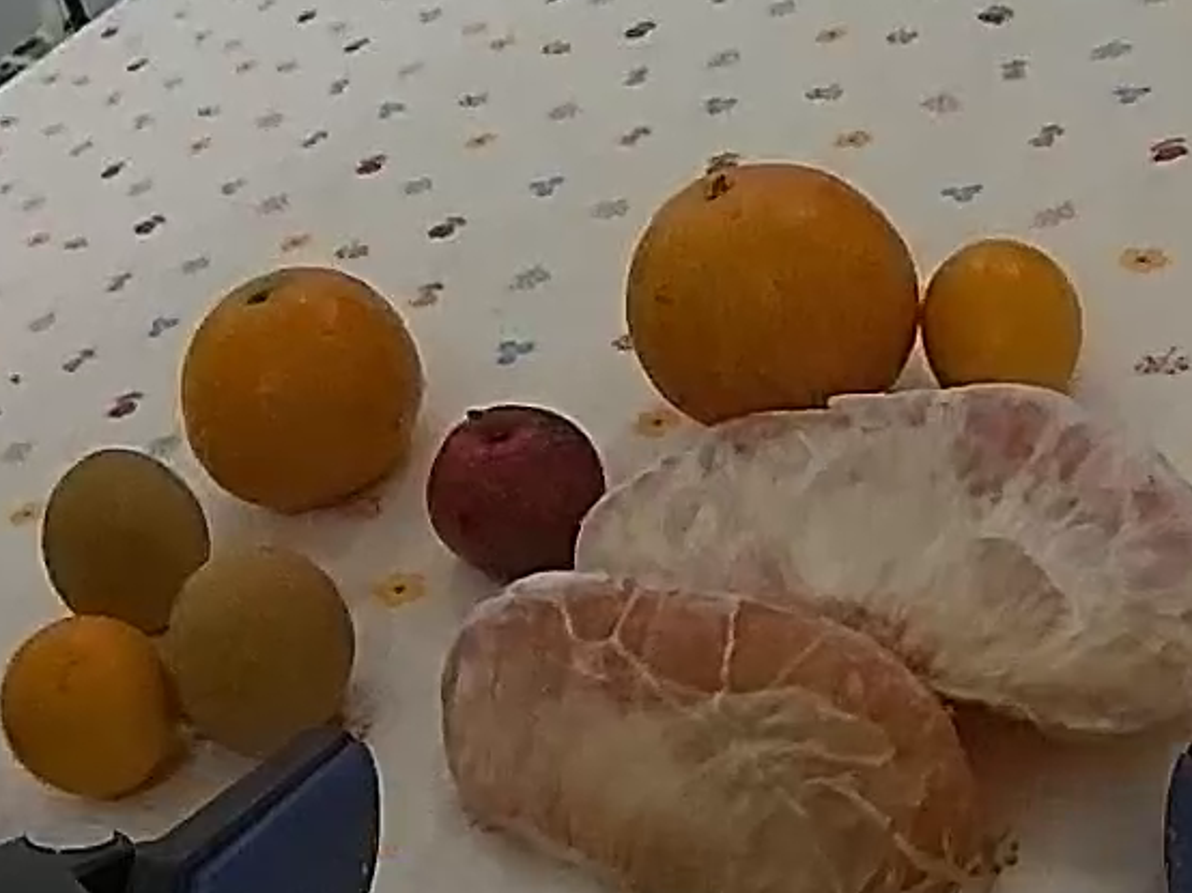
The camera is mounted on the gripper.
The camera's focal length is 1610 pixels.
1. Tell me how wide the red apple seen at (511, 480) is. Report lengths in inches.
0.9 inches
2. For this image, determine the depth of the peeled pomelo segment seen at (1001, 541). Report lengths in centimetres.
18.5 centimetres
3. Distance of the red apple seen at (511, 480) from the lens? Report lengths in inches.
8.8 inches
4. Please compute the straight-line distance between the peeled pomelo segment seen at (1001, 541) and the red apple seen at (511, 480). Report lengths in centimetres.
7.4 centimetres
